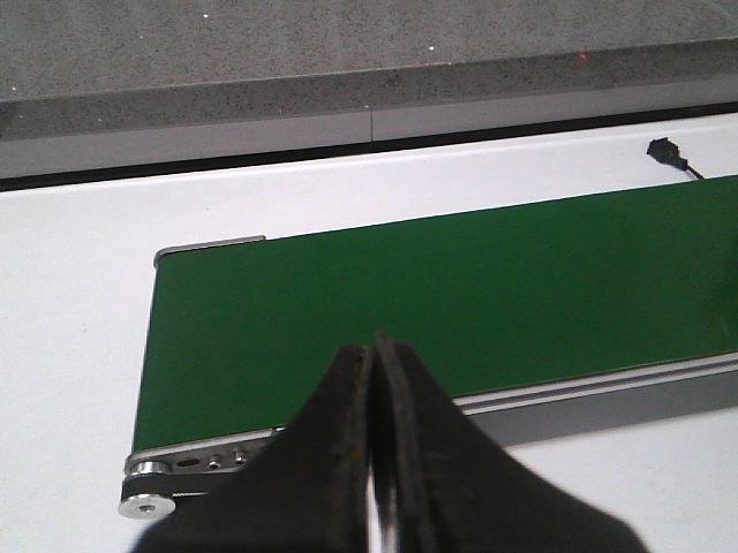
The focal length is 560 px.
> Tell me how far into the scene pixel (247, 58) sits, measured from the camera.
A: 55 cm
B: 119 cm
C: 12 cm
D: 26 cm
A
> What distance is pixel (405, 364) from the camera at?
A: 17 cm
B: 4 cm
C: 7 cm
D: 11 cm
D
> Who's farther from the camera here, pixel (616, 80) or pixel (63, 292)?
A: pixel (63, 292)
B: pixel (616, 80)
B
> Work out how far pixel (625, 273) is from the camera's viewpoint.
A: 18 cm
B: 80 cm
C: 9 cm
D: 38 cm
D
> From where this photo was taken, how far away is pixel (649, 498)?
A: 17 cm
B: 8 cm
C: 35 cm
C
> How far away does pixel (624, 271) sit from the point where this was shot?
A: 25 cm
B: 38 cm
C: 91 cm
D: 59 cm
B
